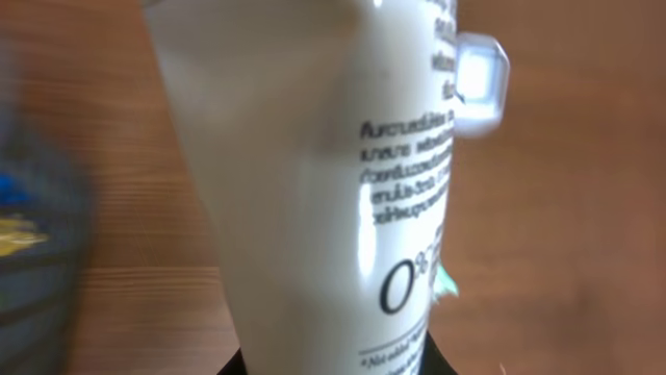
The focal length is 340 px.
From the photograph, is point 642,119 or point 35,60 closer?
point 35,60

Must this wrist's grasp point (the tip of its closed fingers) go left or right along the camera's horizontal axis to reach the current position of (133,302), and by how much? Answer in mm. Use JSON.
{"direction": "left", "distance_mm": 240}

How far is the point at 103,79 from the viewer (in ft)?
1.419

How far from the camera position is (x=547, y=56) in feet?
2.089

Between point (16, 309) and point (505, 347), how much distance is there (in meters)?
0.639

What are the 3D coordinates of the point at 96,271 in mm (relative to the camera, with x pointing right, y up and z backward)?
(-283, -98, -396)

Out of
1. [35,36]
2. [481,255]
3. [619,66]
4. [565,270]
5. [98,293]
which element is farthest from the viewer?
[619,66]

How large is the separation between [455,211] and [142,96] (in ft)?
1.595

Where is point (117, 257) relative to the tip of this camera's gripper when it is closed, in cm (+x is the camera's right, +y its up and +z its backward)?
(-26.2, -5.0, -30.9)

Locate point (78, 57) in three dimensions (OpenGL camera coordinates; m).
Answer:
(-0.329, 0.167, -0.428)

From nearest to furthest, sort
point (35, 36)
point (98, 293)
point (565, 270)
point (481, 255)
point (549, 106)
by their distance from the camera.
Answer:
point (98, 293) < point (35, 36) < point (481, 255) < point (565, 270) < point (549, 106)

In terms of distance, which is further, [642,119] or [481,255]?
[642,119]

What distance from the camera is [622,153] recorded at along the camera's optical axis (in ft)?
2.209

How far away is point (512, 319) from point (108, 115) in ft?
2.171

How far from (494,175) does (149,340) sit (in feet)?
1.850

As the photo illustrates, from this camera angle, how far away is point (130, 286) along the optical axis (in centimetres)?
40.4

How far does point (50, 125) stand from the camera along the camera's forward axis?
1.337 feet

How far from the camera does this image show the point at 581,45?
65.4 cm

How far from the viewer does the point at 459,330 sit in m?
0.513

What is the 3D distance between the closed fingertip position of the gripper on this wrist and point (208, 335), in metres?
0.389

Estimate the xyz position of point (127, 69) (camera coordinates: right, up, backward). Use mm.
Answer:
(-274, 157, -442)

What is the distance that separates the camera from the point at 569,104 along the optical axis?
25.73 inches

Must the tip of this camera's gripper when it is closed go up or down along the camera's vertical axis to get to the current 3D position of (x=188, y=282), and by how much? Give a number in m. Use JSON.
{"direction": "down", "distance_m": 0.084}

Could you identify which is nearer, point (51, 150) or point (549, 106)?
point (51, 150)

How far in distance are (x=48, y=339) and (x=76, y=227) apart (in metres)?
0.118

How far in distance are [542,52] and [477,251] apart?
40.1 cm

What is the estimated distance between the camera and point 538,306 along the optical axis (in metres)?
0.560
